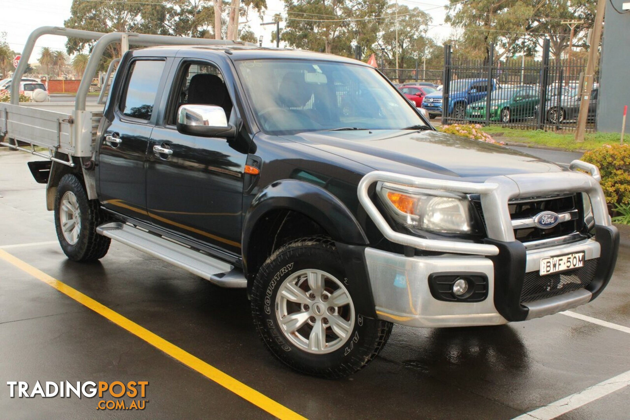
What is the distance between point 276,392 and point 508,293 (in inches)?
55.2

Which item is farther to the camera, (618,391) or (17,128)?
(17,128)

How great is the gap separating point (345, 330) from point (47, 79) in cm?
6745

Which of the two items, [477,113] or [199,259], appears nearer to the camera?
[199,259]

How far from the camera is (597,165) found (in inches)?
326

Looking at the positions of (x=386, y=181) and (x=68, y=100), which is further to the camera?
(x=68, y=100)

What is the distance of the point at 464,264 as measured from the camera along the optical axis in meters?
3.44

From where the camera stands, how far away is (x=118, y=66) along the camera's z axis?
6000 millimetres

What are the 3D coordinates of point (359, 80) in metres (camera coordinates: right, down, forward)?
(0.35, -1.01, 5.34)

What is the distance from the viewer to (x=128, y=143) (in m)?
5.50

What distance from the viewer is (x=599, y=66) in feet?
75.2

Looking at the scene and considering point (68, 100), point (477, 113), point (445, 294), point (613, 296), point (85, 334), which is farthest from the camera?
point (68, 100)

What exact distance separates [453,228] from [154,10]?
6947 cm

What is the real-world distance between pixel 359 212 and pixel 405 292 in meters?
0.50

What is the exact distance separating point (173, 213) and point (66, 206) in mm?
2121

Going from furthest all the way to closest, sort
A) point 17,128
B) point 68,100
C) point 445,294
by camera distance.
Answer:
point 68,100 → point 17,128 → point 445,294

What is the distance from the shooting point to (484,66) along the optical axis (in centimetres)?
2358

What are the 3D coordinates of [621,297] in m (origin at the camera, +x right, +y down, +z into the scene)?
(2.66, 0.76, 5.94)

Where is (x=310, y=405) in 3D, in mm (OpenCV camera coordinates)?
(-25, 1059, 3719)

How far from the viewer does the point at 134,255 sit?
719cm

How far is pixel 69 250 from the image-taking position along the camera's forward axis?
21.9 feet

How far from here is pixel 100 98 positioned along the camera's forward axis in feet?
25.7

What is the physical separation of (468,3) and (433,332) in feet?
193
